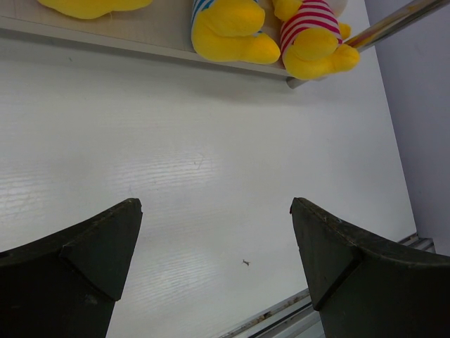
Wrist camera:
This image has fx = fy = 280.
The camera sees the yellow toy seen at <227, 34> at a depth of 26.7 cm.
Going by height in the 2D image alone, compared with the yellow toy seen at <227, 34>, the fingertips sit lower.
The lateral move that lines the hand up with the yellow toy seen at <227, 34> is 0.7 cm right.
